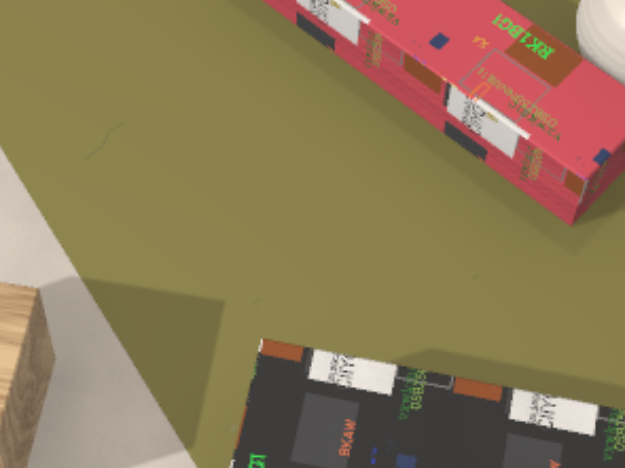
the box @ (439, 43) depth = 688 mm
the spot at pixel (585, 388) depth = 653 mm
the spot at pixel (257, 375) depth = 590 mm
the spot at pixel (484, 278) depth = 676 mm
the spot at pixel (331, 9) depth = 705 mm
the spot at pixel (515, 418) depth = 585 mm
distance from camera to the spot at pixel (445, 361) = 657 mm
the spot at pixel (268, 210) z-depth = 689 mm
